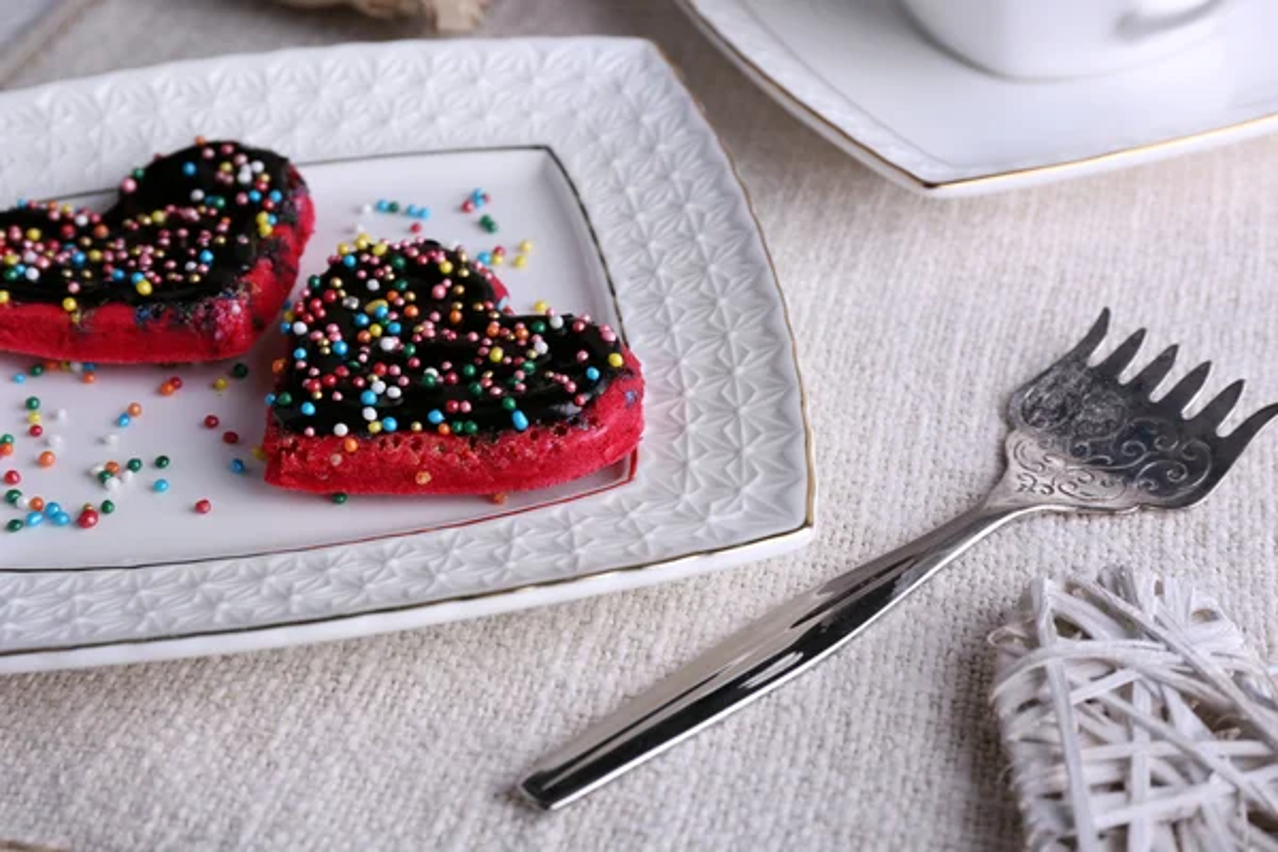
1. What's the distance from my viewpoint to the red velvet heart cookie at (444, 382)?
13.9 in
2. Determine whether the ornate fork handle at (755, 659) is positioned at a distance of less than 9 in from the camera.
no
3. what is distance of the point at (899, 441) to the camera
14.5 in
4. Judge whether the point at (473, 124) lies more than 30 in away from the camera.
no
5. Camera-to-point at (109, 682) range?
13.1 in
